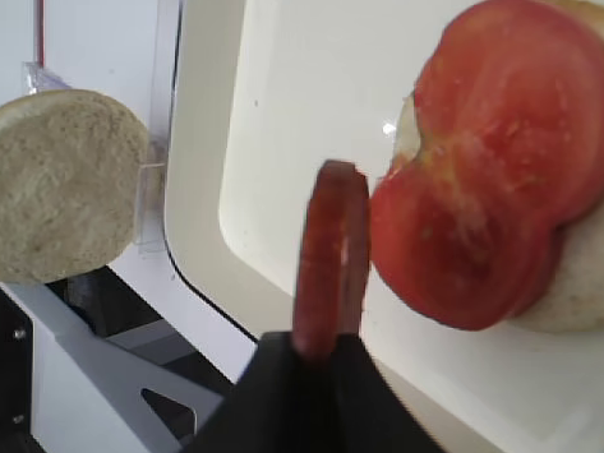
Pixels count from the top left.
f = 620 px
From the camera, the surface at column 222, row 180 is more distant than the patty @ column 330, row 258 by 17.4 centimetres.
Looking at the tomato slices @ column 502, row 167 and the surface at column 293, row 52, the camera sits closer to the tomato slices @ column 502, row 167.
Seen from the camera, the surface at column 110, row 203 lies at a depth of 29.5 centimetres.
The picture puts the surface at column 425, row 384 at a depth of 21.9 centimetres.
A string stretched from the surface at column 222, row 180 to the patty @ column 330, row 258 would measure 18.1 centimetres.
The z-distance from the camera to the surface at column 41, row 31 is 37.8 centimetres.
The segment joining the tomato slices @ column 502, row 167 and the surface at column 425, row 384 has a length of 9.4 centimetres.
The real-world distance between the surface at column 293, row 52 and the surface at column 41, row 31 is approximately 21.7 centimetres.
